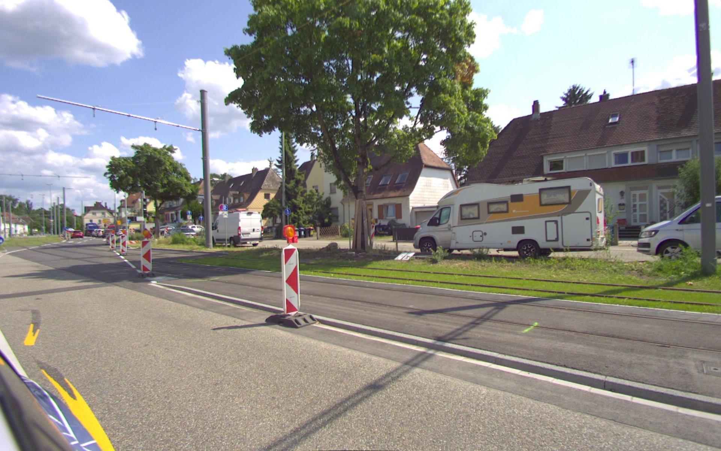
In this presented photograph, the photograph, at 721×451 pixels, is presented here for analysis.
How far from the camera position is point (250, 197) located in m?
55.8

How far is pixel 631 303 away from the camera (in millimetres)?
6613

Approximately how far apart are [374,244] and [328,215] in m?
24.7

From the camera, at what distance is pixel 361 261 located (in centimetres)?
1534

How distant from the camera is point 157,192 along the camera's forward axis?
38.6 metres

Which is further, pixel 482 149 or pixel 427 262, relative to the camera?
pixel 482 149

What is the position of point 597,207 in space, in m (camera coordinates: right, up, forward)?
(7.74, 0.52, 11.94)

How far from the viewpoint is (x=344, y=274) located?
11979 millimetres

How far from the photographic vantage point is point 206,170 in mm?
23745

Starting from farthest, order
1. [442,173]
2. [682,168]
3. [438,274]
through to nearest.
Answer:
[442,173]
[682,168]
[438,274]

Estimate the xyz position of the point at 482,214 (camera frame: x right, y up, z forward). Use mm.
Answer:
(4849, 373, 14228)

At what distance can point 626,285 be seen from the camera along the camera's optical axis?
8.42m

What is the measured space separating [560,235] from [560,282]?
3.93 m

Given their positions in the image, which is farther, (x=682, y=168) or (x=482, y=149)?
(x=682, y=168)

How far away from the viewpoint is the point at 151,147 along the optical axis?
4020 cm

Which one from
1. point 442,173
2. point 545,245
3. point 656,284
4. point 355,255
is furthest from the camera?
point 442,173

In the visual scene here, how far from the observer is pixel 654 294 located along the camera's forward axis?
24.9 ft

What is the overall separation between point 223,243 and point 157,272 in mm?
13098

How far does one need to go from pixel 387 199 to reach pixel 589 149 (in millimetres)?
16002

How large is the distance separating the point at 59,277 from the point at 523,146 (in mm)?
29195

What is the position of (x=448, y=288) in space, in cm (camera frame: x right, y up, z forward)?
(219, -147, 877)

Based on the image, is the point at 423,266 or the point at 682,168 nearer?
the point at 423,266

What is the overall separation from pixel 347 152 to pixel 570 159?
16275mm
